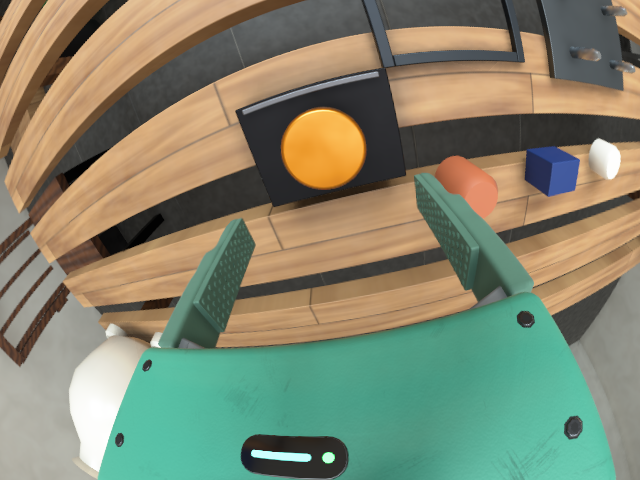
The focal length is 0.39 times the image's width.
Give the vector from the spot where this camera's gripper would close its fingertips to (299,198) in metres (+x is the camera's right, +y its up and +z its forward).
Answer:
(-0.030, 0.034, 0.155)

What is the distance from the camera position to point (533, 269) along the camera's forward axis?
0.420 meters

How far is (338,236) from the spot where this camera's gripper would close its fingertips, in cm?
24.1

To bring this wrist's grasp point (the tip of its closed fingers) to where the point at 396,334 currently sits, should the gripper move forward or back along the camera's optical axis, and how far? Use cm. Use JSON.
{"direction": "back", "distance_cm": 10.0}

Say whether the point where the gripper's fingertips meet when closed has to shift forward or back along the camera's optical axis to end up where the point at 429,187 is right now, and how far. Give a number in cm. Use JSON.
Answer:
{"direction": "back", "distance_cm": 3.2}

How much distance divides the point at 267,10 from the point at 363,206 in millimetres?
318

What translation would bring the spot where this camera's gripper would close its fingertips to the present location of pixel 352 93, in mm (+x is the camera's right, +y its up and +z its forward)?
(29, 136, 82)

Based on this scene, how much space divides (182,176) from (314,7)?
87.3cm

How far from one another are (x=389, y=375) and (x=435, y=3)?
1207 millimetres

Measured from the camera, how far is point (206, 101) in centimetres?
26.8

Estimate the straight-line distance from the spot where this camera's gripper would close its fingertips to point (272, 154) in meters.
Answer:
0.159

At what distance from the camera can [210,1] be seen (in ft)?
0.609

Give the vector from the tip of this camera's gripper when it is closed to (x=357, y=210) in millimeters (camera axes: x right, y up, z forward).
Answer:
(50, 26, 212)

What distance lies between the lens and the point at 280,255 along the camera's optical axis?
41.0 centimetres

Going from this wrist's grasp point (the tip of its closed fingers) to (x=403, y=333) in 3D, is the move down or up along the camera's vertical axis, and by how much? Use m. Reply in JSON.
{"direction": "down", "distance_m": 0.035}

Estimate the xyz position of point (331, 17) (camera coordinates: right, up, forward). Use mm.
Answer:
(44, 847, 676)

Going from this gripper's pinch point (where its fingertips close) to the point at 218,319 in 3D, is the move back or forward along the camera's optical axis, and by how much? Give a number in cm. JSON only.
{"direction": "back", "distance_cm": 4.4}

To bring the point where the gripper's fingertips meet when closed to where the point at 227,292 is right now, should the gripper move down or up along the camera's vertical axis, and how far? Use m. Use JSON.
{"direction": "down", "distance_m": 0.043}

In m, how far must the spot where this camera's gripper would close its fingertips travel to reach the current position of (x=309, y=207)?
0.215

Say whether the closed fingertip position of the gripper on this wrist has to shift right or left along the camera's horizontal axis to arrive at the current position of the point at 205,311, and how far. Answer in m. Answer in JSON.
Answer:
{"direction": "left", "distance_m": 0.054}
